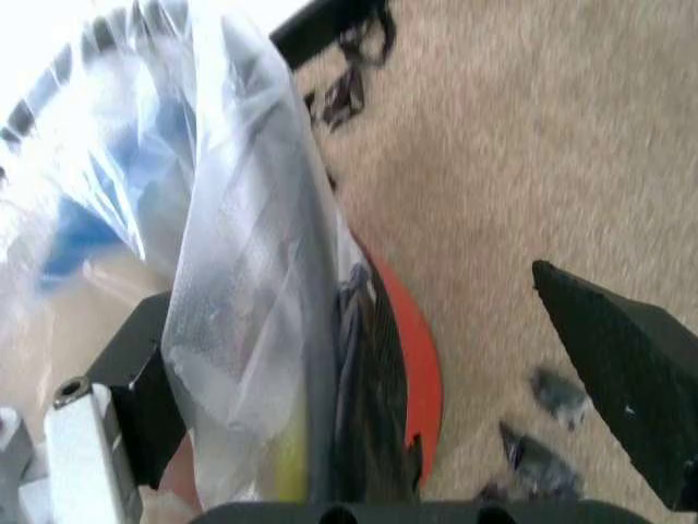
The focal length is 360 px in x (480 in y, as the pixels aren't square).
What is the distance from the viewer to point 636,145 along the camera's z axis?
28.1 centimetres

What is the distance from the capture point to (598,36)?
307mm

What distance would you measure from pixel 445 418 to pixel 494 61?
10.25 inches

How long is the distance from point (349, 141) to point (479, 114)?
0.141 meters

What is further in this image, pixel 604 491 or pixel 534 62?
pixel 534 62

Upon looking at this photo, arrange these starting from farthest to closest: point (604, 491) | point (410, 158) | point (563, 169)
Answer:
point (410, 158) → point (563, 169) → point (604, 491)

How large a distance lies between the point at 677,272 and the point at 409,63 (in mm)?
276

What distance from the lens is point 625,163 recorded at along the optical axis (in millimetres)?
283

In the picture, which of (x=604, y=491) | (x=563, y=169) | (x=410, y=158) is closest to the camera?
(x=604, y=491)

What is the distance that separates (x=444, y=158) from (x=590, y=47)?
0.464 feet

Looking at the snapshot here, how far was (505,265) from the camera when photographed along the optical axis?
310 millimetres

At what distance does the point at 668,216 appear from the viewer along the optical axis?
0.265m

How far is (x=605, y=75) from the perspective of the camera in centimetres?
29.9

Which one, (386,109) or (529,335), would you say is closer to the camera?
(529,335)

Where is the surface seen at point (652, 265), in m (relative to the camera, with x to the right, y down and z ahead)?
(0.231, 0.000, 0.264)

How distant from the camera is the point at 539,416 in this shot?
0.278 m

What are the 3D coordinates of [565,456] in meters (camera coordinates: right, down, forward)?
(0.166, 0.108, 0.265)

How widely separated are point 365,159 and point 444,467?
24.4 centimetres

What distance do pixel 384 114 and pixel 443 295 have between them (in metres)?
0.166

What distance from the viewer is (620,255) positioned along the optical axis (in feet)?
0.898

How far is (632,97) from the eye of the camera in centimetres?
28.9

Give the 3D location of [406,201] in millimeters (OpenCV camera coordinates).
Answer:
(61, -49, 363)
